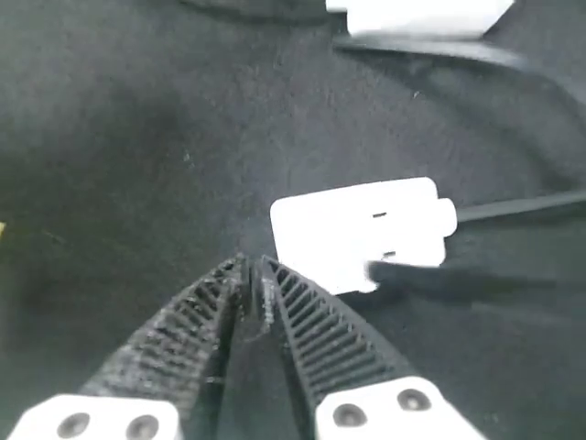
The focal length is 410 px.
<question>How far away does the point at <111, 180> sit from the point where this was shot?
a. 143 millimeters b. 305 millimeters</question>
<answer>a</answer>
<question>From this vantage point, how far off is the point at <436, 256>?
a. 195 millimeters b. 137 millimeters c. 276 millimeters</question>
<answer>b</answer>
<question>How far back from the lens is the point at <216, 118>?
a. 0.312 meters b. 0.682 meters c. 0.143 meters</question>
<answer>c</answer>
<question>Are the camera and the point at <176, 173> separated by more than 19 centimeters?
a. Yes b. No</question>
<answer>b</answer>
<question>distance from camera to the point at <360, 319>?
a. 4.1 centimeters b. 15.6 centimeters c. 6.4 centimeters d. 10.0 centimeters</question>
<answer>d</answer>
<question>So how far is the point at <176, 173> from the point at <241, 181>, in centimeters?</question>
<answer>2.2 centimeters</answer>
